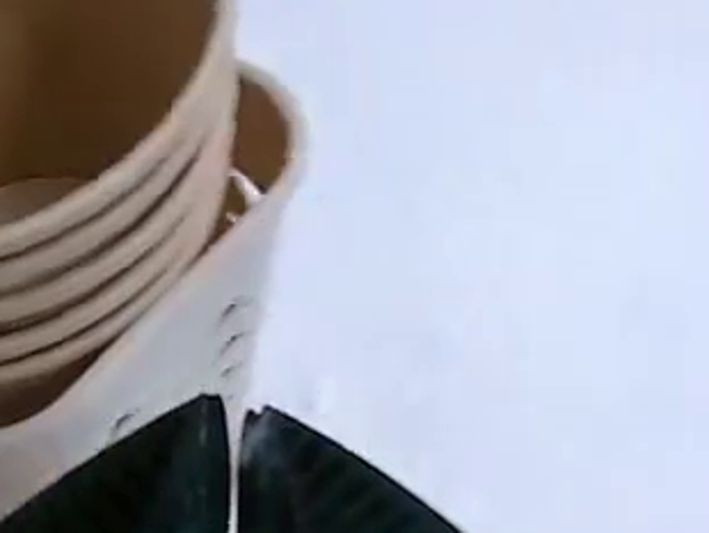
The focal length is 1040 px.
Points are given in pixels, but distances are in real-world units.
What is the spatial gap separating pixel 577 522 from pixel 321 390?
3.15 inches

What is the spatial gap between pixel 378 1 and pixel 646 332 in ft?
0.47

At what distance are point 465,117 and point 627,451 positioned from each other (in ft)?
0.39

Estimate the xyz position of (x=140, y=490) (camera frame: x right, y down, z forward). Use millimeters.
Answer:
(-24, 25, 116)

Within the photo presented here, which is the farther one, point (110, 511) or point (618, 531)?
point (618, 531)

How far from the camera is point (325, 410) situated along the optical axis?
11.85 inches

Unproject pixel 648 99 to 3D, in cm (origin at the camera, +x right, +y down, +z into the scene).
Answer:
(9.7, -5.5, 35.5)

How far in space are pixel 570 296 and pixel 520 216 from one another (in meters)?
0.03

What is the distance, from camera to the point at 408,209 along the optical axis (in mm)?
331

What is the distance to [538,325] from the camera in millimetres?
317

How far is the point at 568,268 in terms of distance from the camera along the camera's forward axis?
1.070 feet

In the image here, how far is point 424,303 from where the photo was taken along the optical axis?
31.7cm

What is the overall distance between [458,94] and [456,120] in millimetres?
10

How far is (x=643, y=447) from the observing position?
30.4cm

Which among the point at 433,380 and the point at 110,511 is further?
the point at 433,380

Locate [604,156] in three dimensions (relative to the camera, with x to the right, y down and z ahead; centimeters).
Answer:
(8.0, -3.5, 34.4)

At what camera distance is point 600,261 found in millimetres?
328

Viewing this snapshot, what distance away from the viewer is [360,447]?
29.7 cm

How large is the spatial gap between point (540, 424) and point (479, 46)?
13.3 cm

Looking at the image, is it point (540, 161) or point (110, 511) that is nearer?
point (110, 511)

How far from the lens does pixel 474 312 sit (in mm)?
318
